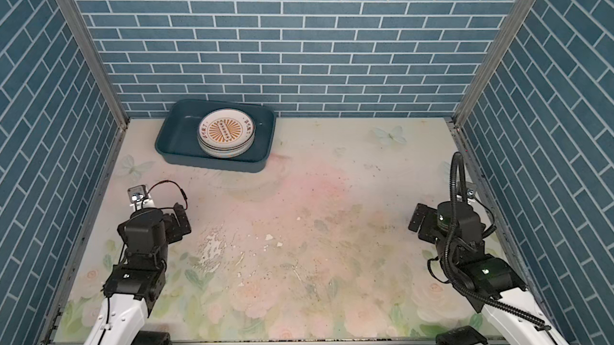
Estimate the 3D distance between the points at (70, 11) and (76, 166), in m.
0.42
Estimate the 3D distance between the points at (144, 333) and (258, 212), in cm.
42.4
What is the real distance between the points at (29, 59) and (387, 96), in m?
1.03
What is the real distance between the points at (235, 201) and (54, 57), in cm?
61.4
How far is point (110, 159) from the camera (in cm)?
120.6
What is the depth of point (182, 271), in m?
0.90
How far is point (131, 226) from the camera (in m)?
0.61
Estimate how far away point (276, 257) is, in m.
0.92
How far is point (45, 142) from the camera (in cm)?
86.5
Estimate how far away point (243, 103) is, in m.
1.24
